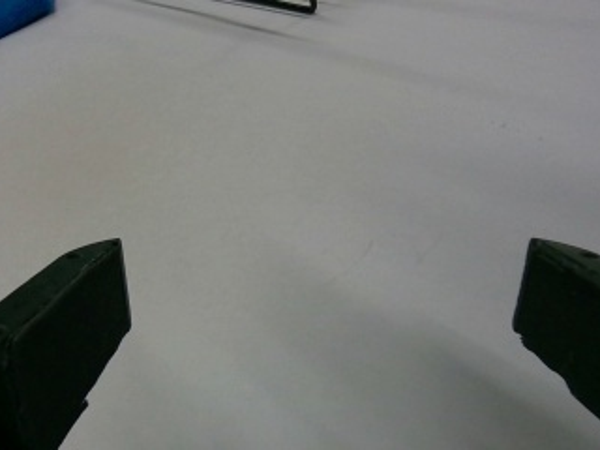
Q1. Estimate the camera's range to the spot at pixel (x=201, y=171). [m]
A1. About 0.197 metres from the camera.

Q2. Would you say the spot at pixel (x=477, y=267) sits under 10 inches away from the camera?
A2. Yes.

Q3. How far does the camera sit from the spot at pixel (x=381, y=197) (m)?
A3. Approximately 0.166 metres.

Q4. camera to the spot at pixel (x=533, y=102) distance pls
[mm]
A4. The depth is 179 millimetres.

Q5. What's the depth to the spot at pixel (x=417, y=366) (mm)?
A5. The spot at pixel (x=417, y=366) sits about 126 millimetres away.

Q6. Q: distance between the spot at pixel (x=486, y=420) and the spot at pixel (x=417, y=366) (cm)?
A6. The distance is about 2.2 centimetres.

